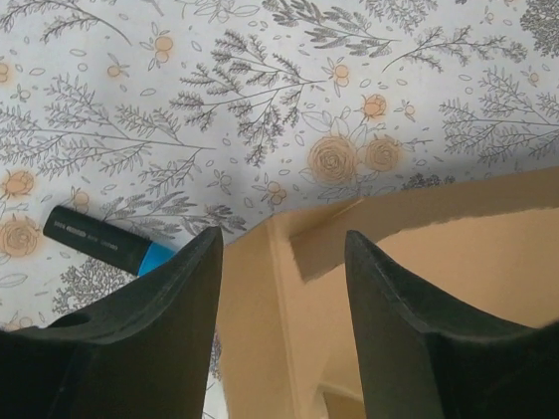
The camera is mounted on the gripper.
If the photo were rotated 180 degrees, which side would the box at x=546, y=244 end up on, left or right?
[1] right [2] left
2
Starting at the middle of the photo, does the path to the box at x=546, y=244 head towards or away from the right border?
[1] towards [2] away from
1
